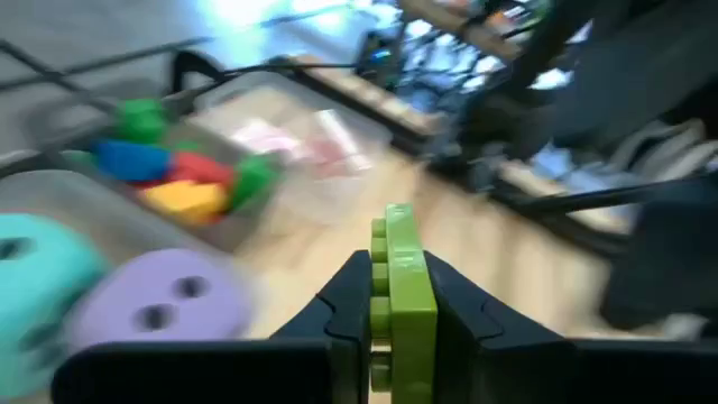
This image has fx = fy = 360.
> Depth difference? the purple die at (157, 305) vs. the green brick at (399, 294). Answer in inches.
approximately 5.4 inches
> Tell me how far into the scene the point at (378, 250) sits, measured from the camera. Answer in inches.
approximately 4.1 inches
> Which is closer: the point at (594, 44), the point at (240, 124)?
the point at (594, 44)
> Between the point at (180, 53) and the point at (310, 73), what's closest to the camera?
the point at (180, 53)
